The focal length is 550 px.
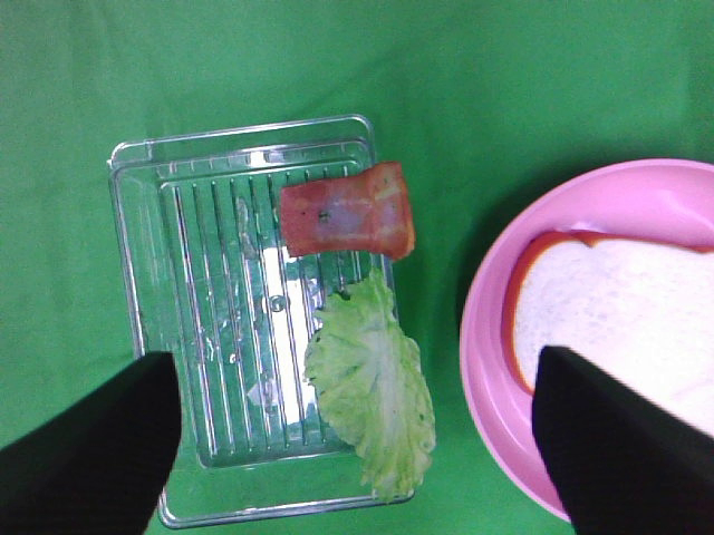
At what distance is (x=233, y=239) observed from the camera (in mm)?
324

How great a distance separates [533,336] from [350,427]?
0.117m

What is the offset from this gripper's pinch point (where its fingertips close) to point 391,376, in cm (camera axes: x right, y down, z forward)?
(1.9, 3.8, 16.6)

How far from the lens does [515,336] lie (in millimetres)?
304

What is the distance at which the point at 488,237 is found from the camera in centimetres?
32.3

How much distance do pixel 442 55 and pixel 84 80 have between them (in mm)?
208

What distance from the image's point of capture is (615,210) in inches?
12.24

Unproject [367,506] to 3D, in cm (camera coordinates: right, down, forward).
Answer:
(0.7, 15.5, 32.6)

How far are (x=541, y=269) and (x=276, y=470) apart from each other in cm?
19.5

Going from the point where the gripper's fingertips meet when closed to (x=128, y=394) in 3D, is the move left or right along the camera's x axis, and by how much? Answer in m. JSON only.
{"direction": "left", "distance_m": 0.039}

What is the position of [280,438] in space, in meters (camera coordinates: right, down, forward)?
(-0.044, 0.116, 0.329)

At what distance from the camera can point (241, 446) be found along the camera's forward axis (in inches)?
12.99

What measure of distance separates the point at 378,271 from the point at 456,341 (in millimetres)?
78

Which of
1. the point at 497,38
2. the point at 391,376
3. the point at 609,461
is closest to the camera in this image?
the point at 609,461

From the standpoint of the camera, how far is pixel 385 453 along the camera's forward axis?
0.949 feet

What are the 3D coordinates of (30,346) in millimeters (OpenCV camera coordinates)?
(-191, 61, 328)

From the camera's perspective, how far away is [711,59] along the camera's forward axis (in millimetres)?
321

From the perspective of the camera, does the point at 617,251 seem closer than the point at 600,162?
Yes

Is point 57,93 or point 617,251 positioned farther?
point 57,93

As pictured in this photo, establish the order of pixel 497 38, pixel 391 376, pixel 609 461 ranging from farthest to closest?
pixel 497 38
pixel 391 376
pixel 609 461

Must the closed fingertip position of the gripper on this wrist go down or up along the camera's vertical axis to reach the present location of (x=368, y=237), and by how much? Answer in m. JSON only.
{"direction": "up", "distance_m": 0.035}

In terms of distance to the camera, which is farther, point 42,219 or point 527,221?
point 42,219

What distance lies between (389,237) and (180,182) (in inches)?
5.52

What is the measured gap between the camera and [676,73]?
0.320 m

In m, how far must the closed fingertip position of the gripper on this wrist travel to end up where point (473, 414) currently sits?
0.196

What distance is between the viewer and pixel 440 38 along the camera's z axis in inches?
12.60

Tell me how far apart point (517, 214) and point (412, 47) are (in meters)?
0.115
